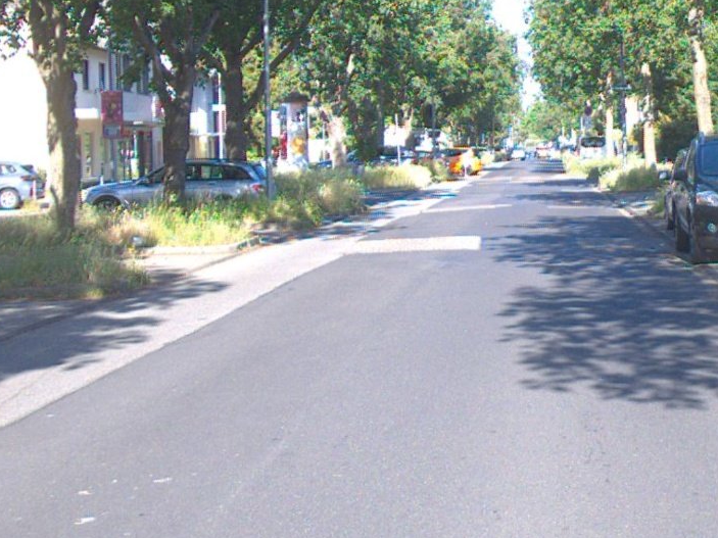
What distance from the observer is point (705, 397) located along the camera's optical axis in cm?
999

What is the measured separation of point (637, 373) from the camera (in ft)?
36.3

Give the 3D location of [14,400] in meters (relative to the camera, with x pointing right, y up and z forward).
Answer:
(-2.19, -0.80, 11.15)

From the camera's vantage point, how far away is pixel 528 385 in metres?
10.5

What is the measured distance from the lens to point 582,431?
8995 millimetres

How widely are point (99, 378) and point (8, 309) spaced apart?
6728 mm

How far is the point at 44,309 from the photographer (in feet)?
60.4

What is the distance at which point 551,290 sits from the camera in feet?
57.4

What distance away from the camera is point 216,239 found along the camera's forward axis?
2804 cm

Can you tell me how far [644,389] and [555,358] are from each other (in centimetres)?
151

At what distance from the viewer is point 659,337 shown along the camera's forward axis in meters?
13.2

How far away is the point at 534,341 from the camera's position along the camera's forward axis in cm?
1286

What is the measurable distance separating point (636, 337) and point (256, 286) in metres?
7.06

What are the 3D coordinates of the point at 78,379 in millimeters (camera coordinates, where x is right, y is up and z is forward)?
(-1937, -724, 12038)

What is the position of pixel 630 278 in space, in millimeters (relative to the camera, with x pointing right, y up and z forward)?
(3132, -113, 18967)
